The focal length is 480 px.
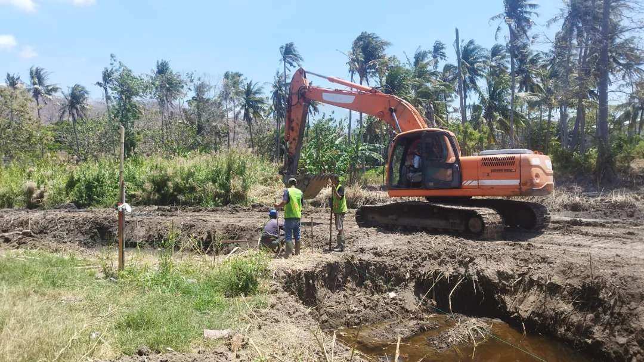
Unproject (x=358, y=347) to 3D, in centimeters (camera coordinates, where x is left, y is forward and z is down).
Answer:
(-51, 676, 234)

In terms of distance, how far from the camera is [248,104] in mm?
47469

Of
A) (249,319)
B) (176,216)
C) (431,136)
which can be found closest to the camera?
(249,319)

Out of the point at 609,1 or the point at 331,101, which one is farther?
the point at 609,1

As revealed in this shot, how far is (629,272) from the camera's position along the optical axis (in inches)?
270

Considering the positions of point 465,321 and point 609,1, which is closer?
point 465,321

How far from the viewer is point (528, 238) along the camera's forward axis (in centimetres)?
1030

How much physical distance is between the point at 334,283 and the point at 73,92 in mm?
50077

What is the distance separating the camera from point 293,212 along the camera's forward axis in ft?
27.1

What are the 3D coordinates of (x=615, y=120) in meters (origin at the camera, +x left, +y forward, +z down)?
(-21.58, 35.47, -4.43)

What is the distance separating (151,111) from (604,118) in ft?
116

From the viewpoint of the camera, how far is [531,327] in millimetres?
7301

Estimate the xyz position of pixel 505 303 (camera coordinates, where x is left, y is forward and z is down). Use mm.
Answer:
(-2924, 7695, 1949)

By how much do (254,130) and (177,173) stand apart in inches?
1308

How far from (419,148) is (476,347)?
17.0 feet

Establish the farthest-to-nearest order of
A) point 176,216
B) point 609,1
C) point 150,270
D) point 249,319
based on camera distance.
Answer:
point 609,1
point 176,216
point 150,270
point 249,319

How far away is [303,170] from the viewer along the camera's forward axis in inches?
851

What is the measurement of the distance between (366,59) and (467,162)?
1079 inches

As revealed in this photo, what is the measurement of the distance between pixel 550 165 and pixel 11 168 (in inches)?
799

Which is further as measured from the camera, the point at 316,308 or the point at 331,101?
the point at 331,101

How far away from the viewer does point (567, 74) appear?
2517cm

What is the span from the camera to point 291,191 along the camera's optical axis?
831 cm

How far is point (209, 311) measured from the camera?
593cm
